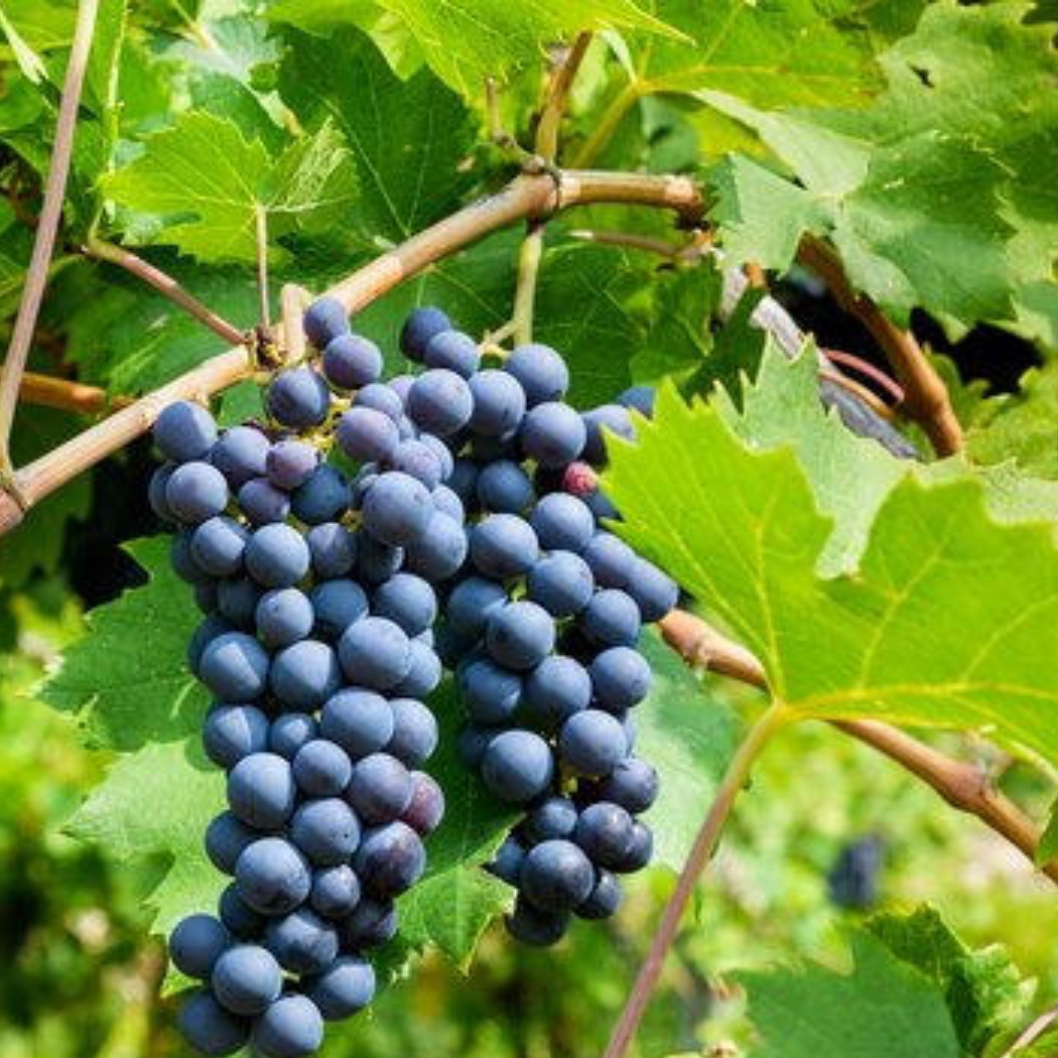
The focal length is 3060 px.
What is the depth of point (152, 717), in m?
0.894
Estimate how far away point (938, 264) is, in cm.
100.5
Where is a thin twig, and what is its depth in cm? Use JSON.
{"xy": [908, 757], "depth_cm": 98.7}
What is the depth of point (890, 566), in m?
0.760
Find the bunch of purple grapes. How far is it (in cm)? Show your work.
Position in the image: (309, 687)
Edges: (291, 1056), (321, 306)
Size in pixels = √((321 − 291)² + (1056 − 306)²) = 751 px
Real size ≈ 20.1 cm
Distance = focal length × real size ÷ size in pixels = 3060 × 20.1 ÷ 751 = 81.9 cm
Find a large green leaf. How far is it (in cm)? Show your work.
Position in the image: (231, 188)
Edges: (107, 194), (355, 182)
Size in pixels = √((355 − 107)² + (194 − 182)²) = 248 px
Real size ≈ 7.4 cm
Distance = focal length × real size ÷ size in pixels = 3060 × 7.4 ÷ 248 = 91.3 cm
